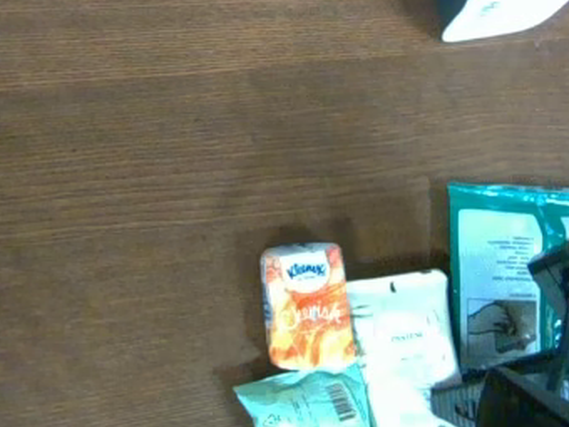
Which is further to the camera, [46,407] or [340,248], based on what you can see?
[340,248]

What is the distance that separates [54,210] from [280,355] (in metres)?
0.175

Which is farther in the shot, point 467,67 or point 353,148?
point 467,67

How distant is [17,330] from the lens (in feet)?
1.081

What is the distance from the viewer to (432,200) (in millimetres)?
414

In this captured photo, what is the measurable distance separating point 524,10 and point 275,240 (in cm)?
24.2

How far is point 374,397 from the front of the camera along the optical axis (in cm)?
35.9

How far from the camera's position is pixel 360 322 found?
0.363m

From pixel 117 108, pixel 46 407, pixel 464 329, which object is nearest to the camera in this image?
pixel 46 407

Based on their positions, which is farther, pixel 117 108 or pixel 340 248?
pixel 340 248

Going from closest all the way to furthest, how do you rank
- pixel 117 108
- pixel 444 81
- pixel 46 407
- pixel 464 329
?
pixel 46 407
pixel 117 108
pixel 464 329
pixel 444 81

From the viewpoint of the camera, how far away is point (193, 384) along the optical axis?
356 mm

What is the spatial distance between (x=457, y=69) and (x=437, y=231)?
0.126 meters

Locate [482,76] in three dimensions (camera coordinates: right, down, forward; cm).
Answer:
(14.9, -10.5, 43.6)

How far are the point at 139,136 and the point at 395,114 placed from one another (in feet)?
0.616

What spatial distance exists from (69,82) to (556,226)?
1.175 feet

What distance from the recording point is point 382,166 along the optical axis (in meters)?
0.407

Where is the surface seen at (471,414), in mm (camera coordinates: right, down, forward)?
(113, 124, 350)

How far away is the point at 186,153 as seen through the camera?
0.370 metres

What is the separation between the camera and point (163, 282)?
0.357 metres

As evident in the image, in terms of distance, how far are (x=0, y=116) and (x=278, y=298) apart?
0.719ft

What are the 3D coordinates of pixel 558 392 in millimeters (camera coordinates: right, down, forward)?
(142, 94, 304)

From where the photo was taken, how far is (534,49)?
0.450m
